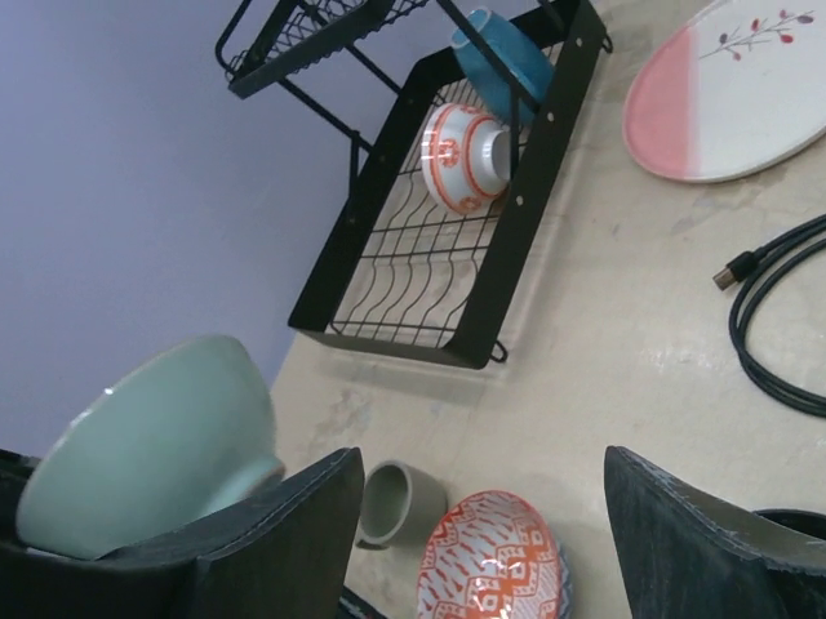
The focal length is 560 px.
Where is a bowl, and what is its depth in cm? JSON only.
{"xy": [150, 440], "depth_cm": 22.7}
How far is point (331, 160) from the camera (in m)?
0.820
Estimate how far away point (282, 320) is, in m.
0.791
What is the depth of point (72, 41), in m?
0.601
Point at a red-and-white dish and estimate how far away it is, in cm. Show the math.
Pixel: (465, 155)
Edge pixels: (464, 105), (464, 213)
Size in the image = 213 − 105 = 108 px
Actual size ≈ 10.3 cm
Distance from the camera = focal length × actual size / size in the image = 560 × 10.3 / 108 = 53.4 cm
